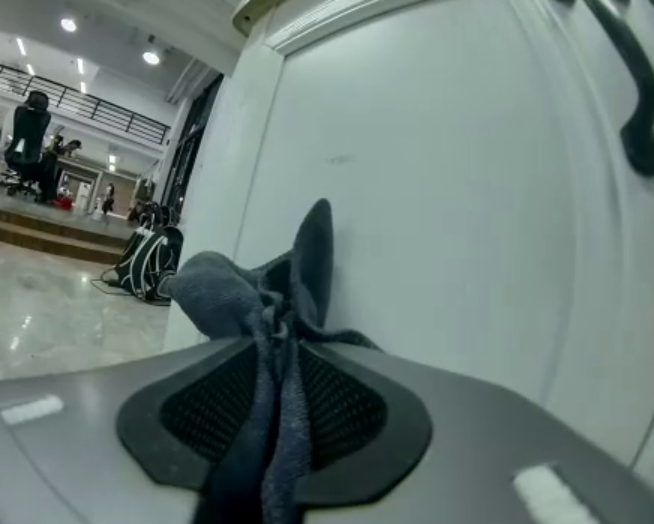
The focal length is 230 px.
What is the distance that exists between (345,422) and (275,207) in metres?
0.119

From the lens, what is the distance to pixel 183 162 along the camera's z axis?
13.765 ft

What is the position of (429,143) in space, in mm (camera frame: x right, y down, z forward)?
(48, -51, 91)

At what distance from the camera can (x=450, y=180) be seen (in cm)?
8.6

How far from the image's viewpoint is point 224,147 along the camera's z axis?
7.08 inches

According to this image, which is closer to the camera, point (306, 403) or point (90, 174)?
point (306, 403)

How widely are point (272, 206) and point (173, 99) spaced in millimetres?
7325

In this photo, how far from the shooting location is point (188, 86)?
4136mm

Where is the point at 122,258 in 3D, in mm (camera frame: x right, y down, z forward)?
(-1065, 20, 891)

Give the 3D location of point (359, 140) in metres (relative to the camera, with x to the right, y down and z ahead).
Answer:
(0.019, -0.063, 0.110)

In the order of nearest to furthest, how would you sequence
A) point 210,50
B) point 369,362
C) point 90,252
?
point 369,362 → point 90,252 → point 210,50

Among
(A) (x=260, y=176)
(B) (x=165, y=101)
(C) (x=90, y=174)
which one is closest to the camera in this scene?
(A) (x=260, y=176)

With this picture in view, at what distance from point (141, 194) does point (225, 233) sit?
6.876 metres

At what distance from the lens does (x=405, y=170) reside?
0.096 metres

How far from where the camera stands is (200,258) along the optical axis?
0.115 metres

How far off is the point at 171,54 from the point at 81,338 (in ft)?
22.835

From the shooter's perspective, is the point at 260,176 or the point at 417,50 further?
the point at 260,176

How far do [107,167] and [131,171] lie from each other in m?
0.708

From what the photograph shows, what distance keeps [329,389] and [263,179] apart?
0.134 meters

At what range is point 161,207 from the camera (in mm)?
2307

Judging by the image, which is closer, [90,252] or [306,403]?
[306,403]

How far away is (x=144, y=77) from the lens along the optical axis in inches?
132.48

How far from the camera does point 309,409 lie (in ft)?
0.338
